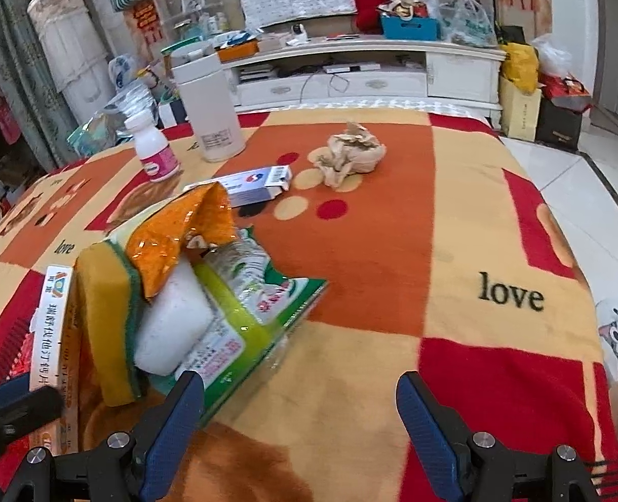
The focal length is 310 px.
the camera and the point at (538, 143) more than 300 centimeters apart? no
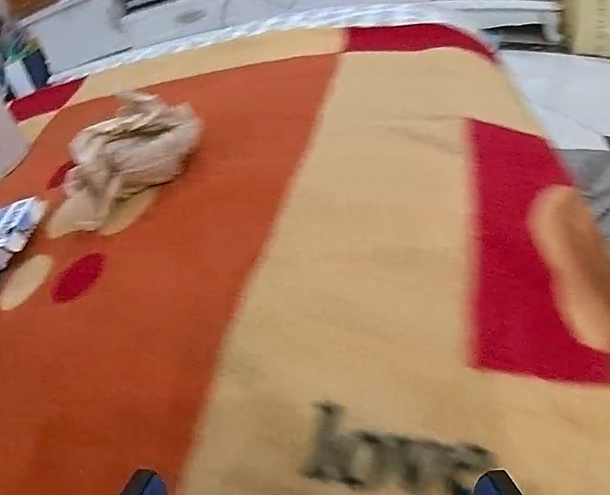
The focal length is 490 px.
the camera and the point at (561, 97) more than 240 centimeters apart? no
